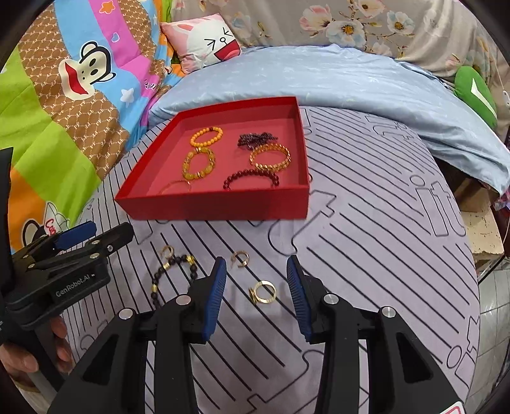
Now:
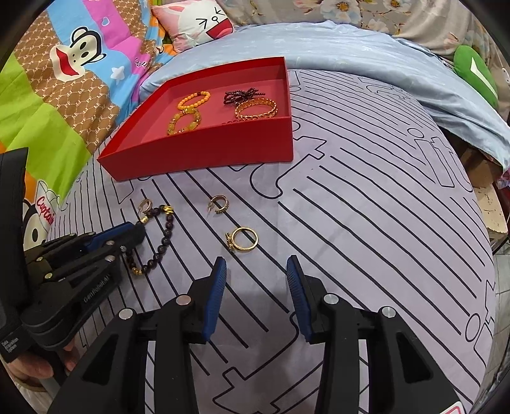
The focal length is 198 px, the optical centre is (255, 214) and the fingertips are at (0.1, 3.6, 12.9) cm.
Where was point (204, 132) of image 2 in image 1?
[228, 194]
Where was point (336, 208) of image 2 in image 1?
[343, 266]
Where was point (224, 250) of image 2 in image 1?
[247, 301]
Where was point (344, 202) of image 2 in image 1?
[350, 259]
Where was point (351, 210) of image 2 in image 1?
[355, 267]
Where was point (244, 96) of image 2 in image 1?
[258, 140]
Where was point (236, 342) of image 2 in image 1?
[258, 374]
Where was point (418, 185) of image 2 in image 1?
[414, 238]
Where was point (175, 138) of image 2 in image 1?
[196, 195]
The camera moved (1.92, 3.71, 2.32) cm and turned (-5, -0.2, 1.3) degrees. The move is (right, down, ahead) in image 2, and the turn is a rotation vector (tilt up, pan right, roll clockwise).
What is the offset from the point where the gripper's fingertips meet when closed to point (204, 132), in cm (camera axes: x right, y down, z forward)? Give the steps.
In image 1: (228, 194)
Lens distortion: too large to triangulate
Depth by eye ≈ 15.8 cm
Right of the camera ≈ -4.5 cm
Down from the camera ≈ -7.1 cm
From the fingertips = (right, down, depth) - fingertips = (-4.5, -7.1, 15.8) - (0.1, 3.6, 12.9) = (-4.6, -10.7, 2.9) cm
Is that point where the fingertips would close? no
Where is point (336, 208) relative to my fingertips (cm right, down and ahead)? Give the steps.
In image 1: (343, 266)
Lens distortion: too large to triangulate
Depth by eye ≈ 15.1 cm
Right of the camera ≈ 6.5 cm
Down from the camera ≈ -0.4 cm
From the fingertips = (right, down, depth) - fingertips = (6.5, -0.4, 15.1) - (0.1, 3.6, 12.9) = (6.4, -4.0, 2.2) cm
Is that point where the fingertips would close? no
